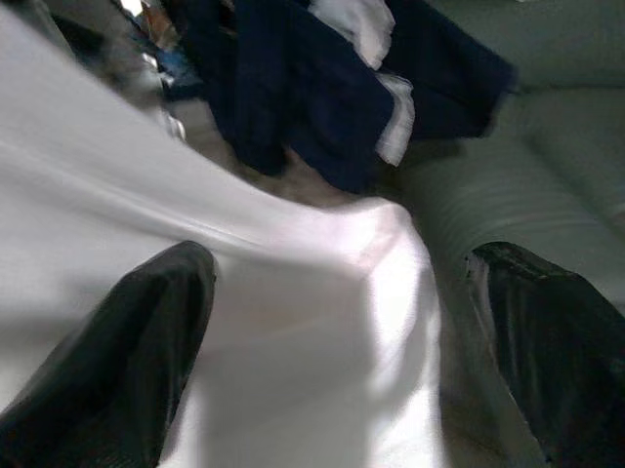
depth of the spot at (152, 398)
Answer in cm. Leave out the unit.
7.0

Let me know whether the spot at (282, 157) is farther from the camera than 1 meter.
no

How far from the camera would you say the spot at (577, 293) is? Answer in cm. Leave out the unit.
7.2

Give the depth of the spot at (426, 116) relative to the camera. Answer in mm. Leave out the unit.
510

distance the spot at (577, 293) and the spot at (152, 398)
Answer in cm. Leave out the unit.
7.9

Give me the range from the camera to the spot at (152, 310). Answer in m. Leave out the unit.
0.069

